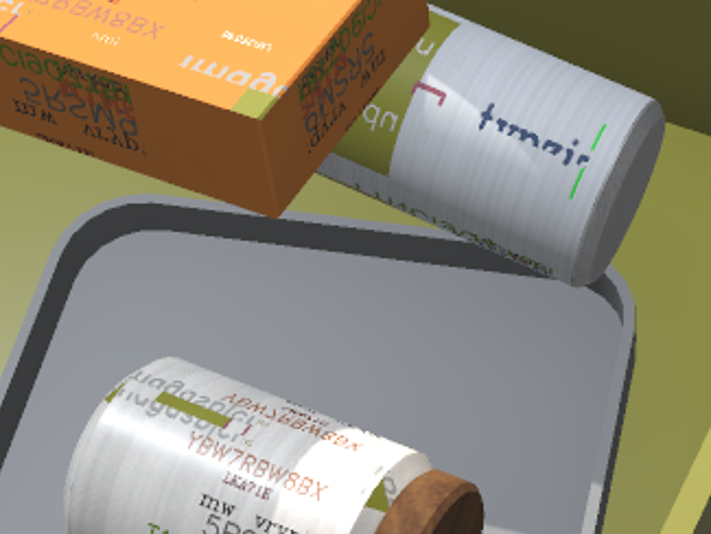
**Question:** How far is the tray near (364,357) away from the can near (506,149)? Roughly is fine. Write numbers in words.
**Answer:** Four inches

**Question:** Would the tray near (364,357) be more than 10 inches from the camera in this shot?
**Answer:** Yes

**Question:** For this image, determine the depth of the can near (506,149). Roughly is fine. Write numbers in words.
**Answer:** Twenty-two inches

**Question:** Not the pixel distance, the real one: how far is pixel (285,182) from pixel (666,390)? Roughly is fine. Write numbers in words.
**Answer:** Six inches

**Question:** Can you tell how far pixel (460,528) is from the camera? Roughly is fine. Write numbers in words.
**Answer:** Twenty-one inches

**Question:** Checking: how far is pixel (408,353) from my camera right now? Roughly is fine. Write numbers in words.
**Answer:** Twenty-five inches

